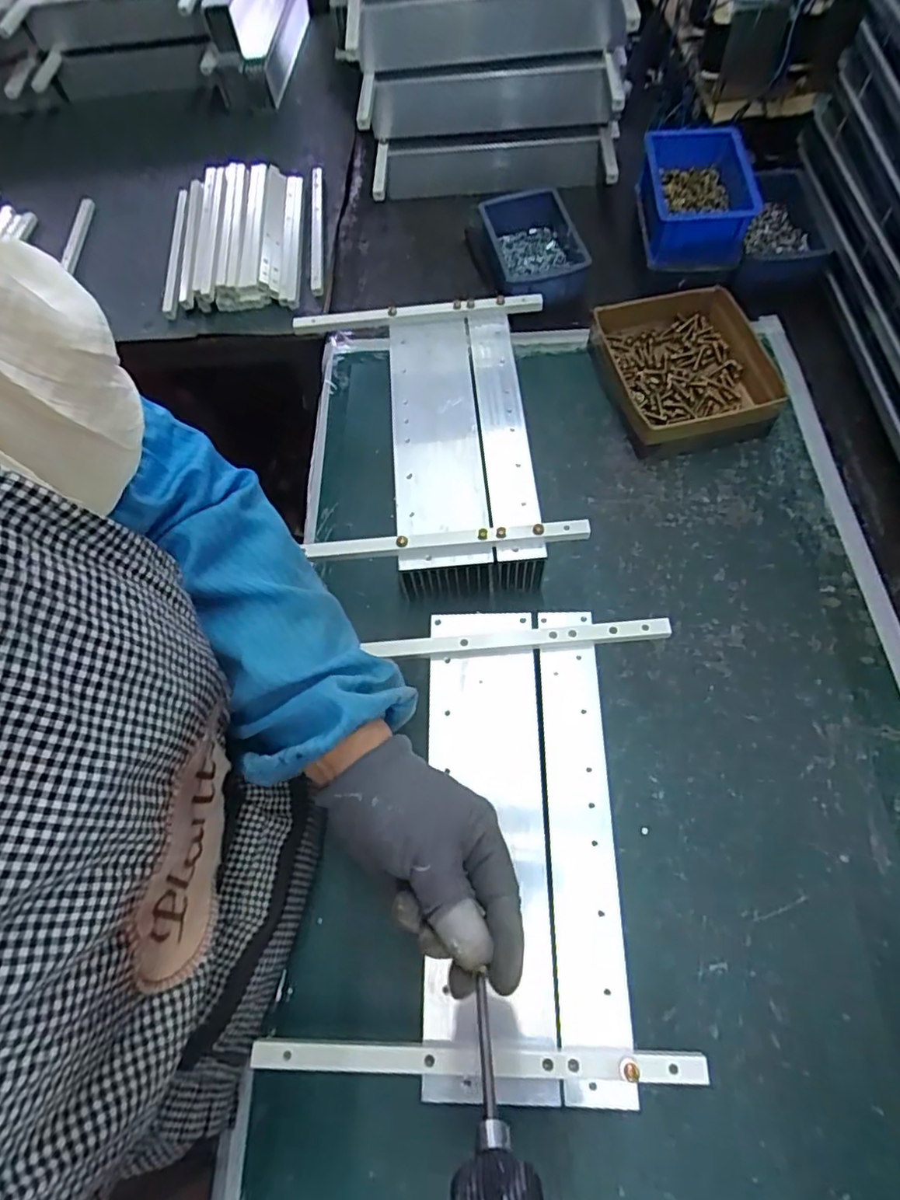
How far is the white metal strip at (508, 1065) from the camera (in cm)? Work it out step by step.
Edges: (251, 1054), (709, 1068)
Physical size ~ 25.0 cm
Apparent size = sqrt((709 - 251)**2 + (1068 - 1054)**2) = 458 px
Focal length ~ 580 px
Depth = focal length * physical size / apparent size = 580 * 25.0 / 458 = 31.7 cm
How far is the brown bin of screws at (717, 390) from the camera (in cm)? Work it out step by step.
Edges: (605, 391), (769, 356)
Physical size ~ 16.8 cm
Apparent size = sqrt((769 - 605)**2 + (391 - 356)**2) = 168 px
Depth = focal length * physical size / apparent size = 580 * 16.8 / 168 = 58.0 cm
